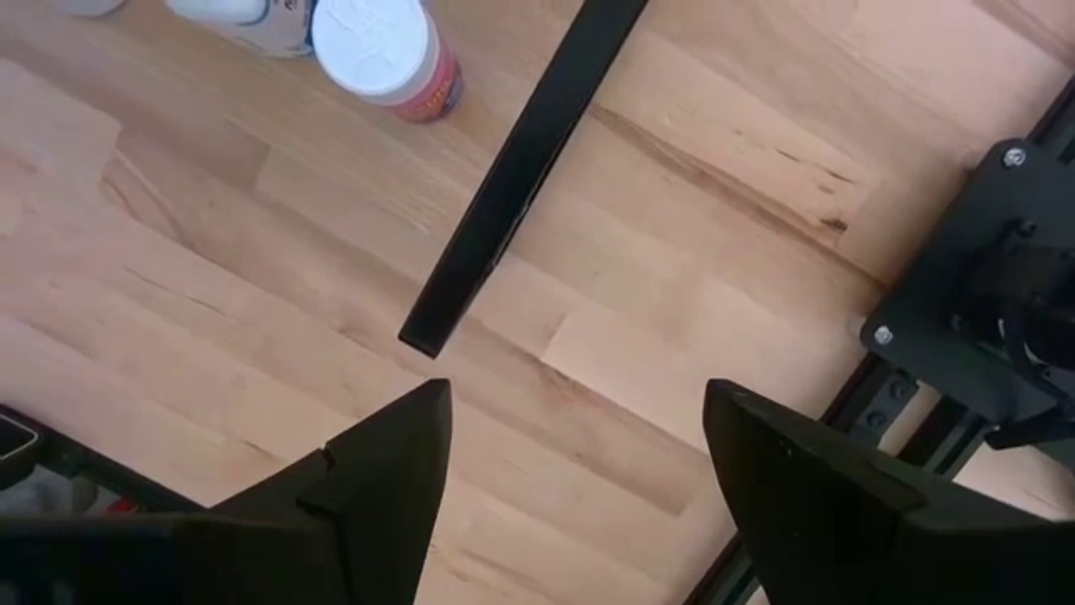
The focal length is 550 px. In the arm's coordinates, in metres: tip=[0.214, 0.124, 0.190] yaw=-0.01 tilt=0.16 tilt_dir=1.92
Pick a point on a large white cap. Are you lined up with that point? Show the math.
Large white cap: pixel (375, 34)
Where the gripper would land: (574, 265)
Error right in the picture ≈ -0.068 m
Error up in the picture ≈ 0.091 m
Picture right, in the arm's axes = (cos(yaw), sin(yaw)) = (cos(-0.01), sin(-0.01)) = (1.000, -0.010)
Picture up, in the arm's axes = (-sin(yaw), cos(yaw)) = (0.010, 1.000)
Move = error right × picture right + error up × picture up = -0.068 × (1.000, -0.010) + 0.091 × (0.010, 1.000) = (-0.067, 0.092) m
Goal = tip + move = (0.214, 0.124) + (-0.067, 0.092) = (0.147, 0.216) m
Length of the move = √((-0.067)² + 0.092²) = 0.114 m
Lined up (within 0.02 m)? 0.114 ≥ 0.02, so no
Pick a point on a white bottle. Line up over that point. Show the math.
White bottle: pixel (274, 27)
Where the gripper would land: (574, 265)
Error right in the picture ≈ -0.120 m
Error up in the picture ≈ 0.104 m
Picture right, in the arm's axes = (cos(yaw), sin(yaw)) = (cos(-0.01), sin(-0.01)) = (1.000, -0.010)
Picture up, in the arm's axes = (-sin(yaw), cos(yaw)) = (0.010, 1.000)
Move = error right × picture right + error up × picture up = -0.120 × (1.000, -0.010) + 0.104 × (0.010, 1.000) = (-0.119, 0.105) m
Goal = tip + move = (0.214, 0.124) + (-0.119, 0.105) = (0.095, 0.229) m
Length of the move = √((-0.119)² + 0.105²) = 0.159 m
Lined up before the move (within 0.02 m)? 0.159 ≥ 0.02, so no
